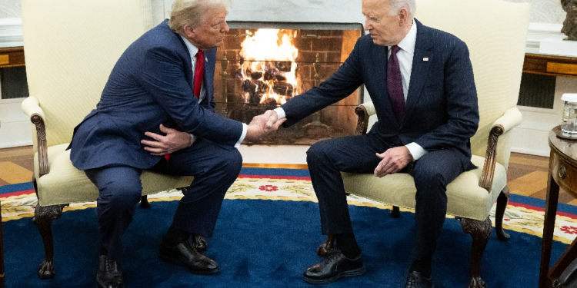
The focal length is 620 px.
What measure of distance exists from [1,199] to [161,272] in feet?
4.25

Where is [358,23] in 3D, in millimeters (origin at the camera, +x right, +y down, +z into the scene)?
(465, -798, 4070)

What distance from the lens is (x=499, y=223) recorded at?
2.78m

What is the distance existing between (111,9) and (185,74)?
0.70 m

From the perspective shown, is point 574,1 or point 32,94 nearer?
point 32,94

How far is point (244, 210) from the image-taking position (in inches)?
123

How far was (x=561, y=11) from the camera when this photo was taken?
4016 millimetres

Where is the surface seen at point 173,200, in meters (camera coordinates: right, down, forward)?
(-0.61, 0.30, 3.27)

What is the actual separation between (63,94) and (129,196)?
2.60ft

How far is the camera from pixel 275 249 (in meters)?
2.68

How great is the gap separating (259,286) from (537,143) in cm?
265

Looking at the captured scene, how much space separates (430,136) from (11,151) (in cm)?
305

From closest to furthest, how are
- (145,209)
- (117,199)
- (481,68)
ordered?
(117,199), (481,68), (145,209)

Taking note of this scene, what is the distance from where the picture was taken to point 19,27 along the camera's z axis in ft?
13.7

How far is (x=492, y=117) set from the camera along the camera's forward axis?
103 inches

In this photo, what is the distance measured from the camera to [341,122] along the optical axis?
14.5ft

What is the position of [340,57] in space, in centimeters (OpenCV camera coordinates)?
(36, -60, 423)

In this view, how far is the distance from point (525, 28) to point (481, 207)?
0.90 metres

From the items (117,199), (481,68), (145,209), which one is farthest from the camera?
(145,209)

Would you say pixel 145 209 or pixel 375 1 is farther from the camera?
pixel 145 209

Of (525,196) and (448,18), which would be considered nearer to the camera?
(448,18)

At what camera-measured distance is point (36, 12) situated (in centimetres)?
269

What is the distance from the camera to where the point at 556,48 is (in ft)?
11.9
